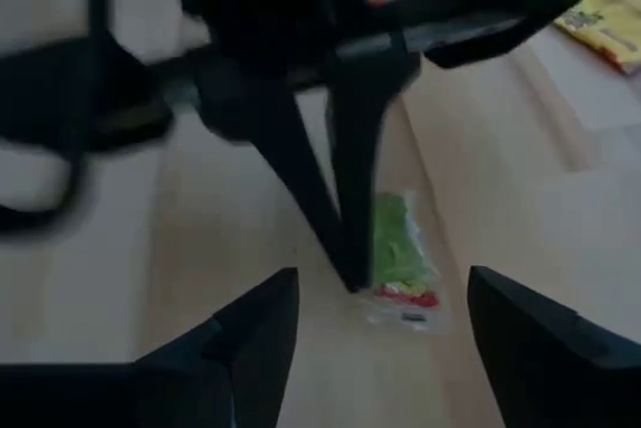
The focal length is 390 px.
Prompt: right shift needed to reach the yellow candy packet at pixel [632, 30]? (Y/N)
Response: Y.

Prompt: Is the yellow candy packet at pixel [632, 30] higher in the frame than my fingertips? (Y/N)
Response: Y.

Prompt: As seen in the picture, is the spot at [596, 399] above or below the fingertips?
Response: Below.

